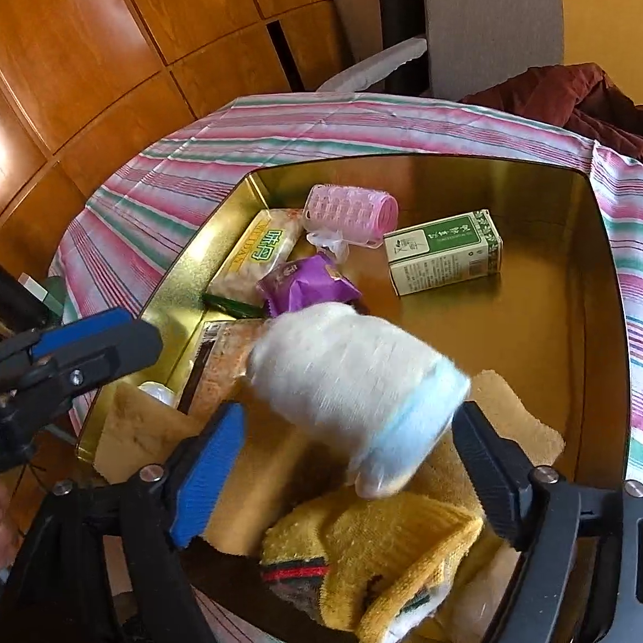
> Should a planner that only sees the right half of the picture be able to grasp the tray at (546, 323)?
Yes
> Which direction, left or right, would a camera pan that heads toward the tray at (546, 323)?
Right
